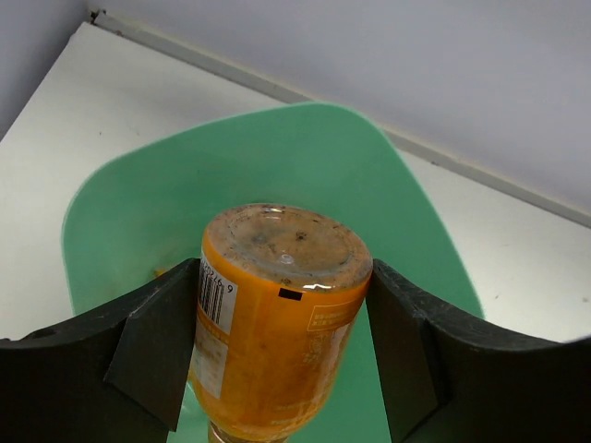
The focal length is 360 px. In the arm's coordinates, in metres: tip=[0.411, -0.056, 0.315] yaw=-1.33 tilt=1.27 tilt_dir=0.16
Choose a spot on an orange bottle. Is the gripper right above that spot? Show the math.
Orange bottle: pixel (277, 305)
Where the gripper would land: (283, 265)
Offset right in the image ≈ -0.010 m
Offset up in the image ≈ -0.021 m
Image right, in the arm's axes = (cos(yaw), sin(yaw)) = (cos(-1.33), sin(-1.33)) = (0.238, -0.971)
Image up, in the arm's axes = (-sin(yaw), cos(yaw)) = (0.971, 0.238)
Move = offset right × image right + offset up × image up = -0.010 × (0.238, -0.971) + (-0.021) × (0.971, 0.238) = (-0.023, 0.005) m
Goal = tip + move = (0.411, -0.056) + (-0.023, 0.005) = (0.388, -0.051) m
Length of the move = √((-0.023)² + 0.005²) = 0.024 m
Lined up (within 0.02 m)? 0.024 ≥ 0.02, so no
